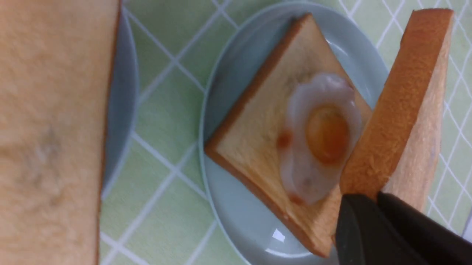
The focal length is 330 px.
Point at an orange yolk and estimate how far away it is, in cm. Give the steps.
Pixel: (324, 136)
Edges: (326, 105), (329, 166)
Span in pixels = √((329 - 326)² + (166 - 105)²) = 61 px
Real span ≈ 4.1 cm
Distance = focal length × real span / span in pixels = 330 × 4.1 / 61 = 22.2 cm
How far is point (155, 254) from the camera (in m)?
0.182
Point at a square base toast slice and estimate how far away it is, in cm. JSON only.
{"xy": [254, 147], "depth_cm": 19.0}
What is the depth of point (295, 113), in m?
0.207
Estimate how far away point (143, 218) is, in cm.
17.9
